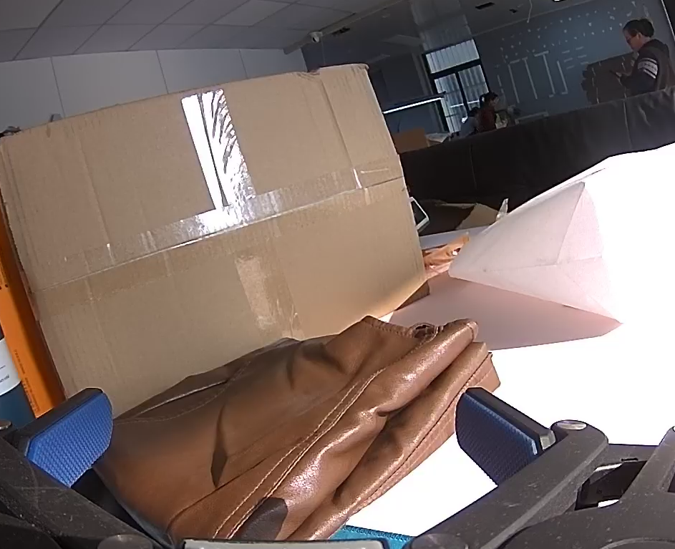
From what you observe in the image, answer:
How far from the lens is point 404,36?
5.863 meters

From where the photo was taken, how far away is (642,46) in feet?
9.972

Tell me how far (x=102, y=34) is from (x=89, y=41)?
0.123m

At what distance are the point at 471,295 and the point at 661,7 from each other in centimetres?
636.9

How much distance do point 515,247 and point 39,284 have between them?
1.352 feet

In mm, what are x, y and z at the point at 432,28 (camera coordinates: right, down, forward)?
(1176, -2876, 5774)

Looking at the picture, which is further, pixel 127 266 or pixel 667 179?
pixel 127 266

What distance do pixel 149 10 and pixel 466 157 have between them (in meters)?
3.216

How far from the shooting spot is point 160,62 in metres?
4.654

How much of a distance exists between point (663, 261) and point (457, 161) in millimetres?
1437

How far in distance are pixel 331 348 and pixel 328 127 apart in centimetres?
27.2

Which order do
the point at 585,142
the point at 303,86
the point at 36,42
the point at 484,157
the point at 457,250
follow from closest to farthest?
the point at 303,86
the point at 457,250
the point at 585,142
the point at 484,157
the point at 36,42

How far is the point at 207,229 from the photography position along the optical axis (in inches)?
18.56

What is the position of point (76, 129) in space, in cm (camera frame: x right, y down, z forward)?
(-22.3, -12.5, 41.0)

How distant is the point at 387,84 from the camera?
5986mm

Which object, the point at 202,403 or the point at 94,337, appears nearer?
the point at 202,403

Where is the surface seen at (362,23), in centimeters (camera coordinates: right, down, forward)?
(33.4, -282.8, 558.5)

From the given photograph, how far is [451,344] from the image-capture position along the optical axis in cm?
30.6

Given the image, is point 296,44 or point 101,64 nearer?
point 101,64

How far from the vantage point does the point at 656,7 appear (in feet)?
15.783

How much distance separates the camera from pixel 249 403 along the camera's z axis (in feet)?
1.105

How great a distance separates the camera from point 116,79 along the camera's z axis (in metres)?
4.281

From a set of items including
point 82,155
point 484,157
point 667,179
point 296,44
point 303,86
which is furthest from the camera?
point 296,44
